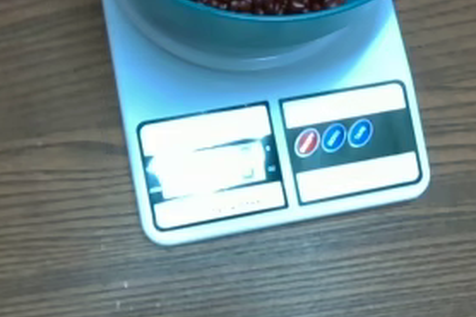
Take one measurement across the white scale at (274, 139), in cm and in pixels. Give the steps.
Actual size: about 15.0 cm
Opposite edges: (121, 102), (404, 53)
Apparent size = sqrt((404 - 121)^2 + (102 - 53)^2) = 287 px
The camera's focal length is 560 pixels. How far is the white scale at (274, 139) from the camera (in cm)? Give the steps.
Distance from the camera = focal length * actual size / apparent size = 560 * 15.0 / 287 = 29.3 cm
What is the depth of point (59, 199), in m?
0.29
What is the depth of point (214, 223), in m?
0.28
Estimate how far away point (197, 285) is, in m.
0.29
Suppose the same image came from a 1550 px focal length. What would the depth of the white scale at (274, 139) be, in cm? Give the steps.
Distance from the camera = focal length * actual size / apparent size = 1550 * 15.0 / 287 = 81.0 cm
